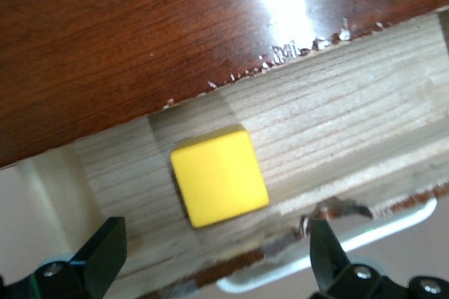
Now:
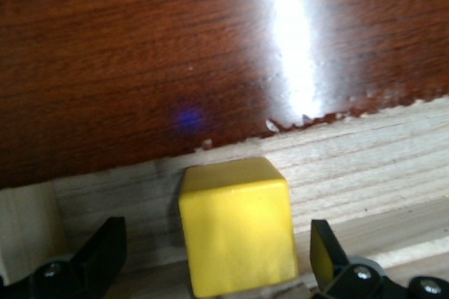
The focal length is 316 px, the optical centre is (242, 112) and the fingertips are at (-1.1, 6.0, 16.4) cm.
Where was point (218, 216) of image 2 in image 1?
[200, 163]
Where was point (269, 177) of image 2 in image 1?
[235, 130]
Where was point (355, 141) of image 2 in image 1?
[312, 100]
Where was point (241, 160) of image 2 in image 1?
[221, 128]
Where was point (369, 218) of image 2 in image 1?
[335, 161]
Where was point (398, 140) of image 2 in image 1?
[349, 93]
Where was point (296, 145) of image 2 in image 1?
[264, 111]
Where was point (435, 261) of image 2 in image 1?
[381, 180]
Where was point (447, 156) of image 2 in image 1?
[394, 100]
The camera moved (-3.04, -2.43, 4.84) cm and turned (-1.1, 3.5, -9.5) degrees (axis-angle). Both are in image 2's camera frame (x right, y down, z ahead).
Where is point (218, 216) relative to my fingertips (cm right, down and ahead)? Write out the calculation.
In image 1: (200, 163)
Lens distortion: small
Corrected for the turn = (200, 163) rotated by (1.1, -3.5, 9.5) degrees = (173, 148)
Parallax in y = 148 - 216 = -68 px
Pixels from centre = 148 - 112 = 36 px
Depth = (focal length · move down - pixels from centre · move ahead) / parallax = (316 · (-2.43) - 36 · 4.84) / (-68) = (-767.88 - 174.24) / (-68) = -942.12 / (-68) = 13.9 cm
Right of the camera = (x - centre x) · depth / focal length = (218 - 242) · 13.9 / 316 = -1.1 cm
Down from the camera = (y - centre y) · depth / focal length = (216 - 112) · 13.9 / 316 = 4.6 cm
Offset = (right, down, depth) - fingertips = (-1.1, 4.6, 13.9) - (-1.1, 6.0, 16.4) = (0.0, -1.4, -2.5) cm
Between the fingers? maybe
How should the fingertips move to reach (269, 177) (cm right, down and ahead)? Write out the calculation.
In image 1: (235, 130)
Lens distortion: small
Corrected for the turn = (235, 130) rotated by (1.1, -3.5, 9.5) degrees = (213, 121)
Parallax in x = 213 - 269 = -56 px
Pixels from centre = 213 - 242 = -29 px
Depth = (focal length · move right - pixels from centre · move ahead) / parallax = (316 · (-3.04) - (-29) · 4.84) / (-56) = (-960.64 - (-140.36)) / (-56) = -820.28 / (-56) = 14.6 cm
Right of the camera = (x - centre x) · depth / focal length = (269 - 242) · 14.6 / 316 = 1.2 cm
Down from the camera = (y - centre y) · depth / focal length = (177 - 112) · 14.6 / 316 = 3.0 cm
Offset = (right, down, depth) - fingertips = (1.2, 3.0, 14.6) - (-1.1, 6.0, 16.4) = (2.3, -3.0, -1.8) cm
Between the fingers? no
